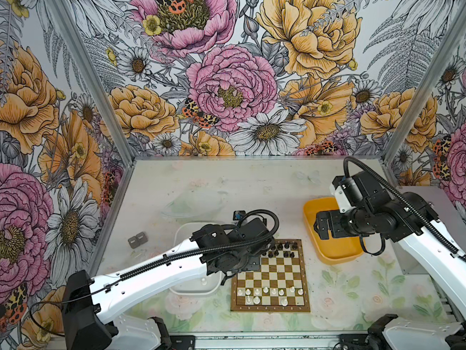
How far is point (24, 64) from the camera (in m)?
0.695
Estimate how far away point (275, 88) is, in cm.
103.1
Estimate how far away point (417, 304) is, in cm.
83.7
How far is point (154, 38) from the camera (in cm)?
89.3
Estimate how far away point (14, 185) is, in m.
0.661
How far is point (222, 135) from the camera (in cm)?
119.5
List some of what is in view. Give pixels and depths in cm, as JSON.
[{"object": "small grey bracket", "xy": [141, 238], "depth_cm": 96.2}]
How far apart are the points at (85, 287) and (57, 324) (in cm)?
56.8
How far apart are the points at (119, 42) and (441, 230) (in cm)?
102.9
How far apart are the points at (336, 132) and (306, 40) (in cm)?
42.9
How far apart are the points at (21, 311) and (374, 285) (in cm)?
99.3
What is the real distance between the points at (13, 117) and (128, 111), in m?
0.470
